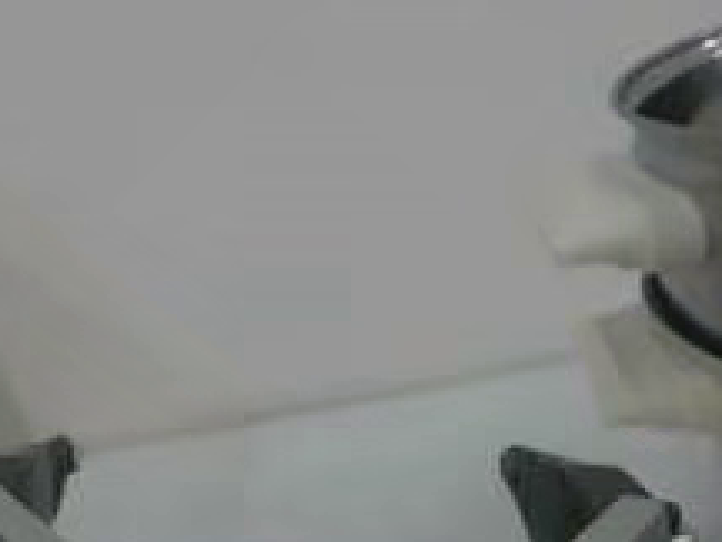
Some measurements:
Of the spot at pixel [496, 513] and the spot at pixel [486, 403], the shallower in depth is the spot at pixel [496, 513].
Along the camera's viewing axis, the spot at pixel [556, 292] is 72.5 cm out.
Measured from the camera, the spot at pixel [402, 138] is 70.1 cm away.
